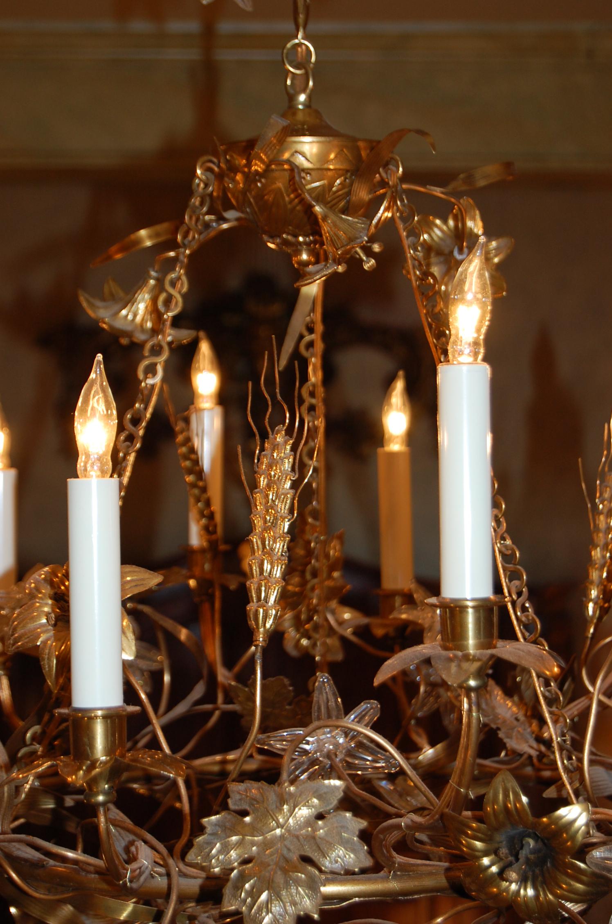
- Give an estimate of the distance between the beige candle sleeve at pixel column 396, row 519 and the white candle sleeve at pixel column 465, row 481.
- 0.384 m
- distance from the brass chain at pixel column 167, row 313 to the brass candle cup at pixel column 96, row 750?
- 0.278 m
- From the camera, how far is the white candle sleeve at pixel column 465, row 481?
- 0.629 m
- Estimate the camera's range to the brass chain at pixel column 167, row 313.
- 0.806 m
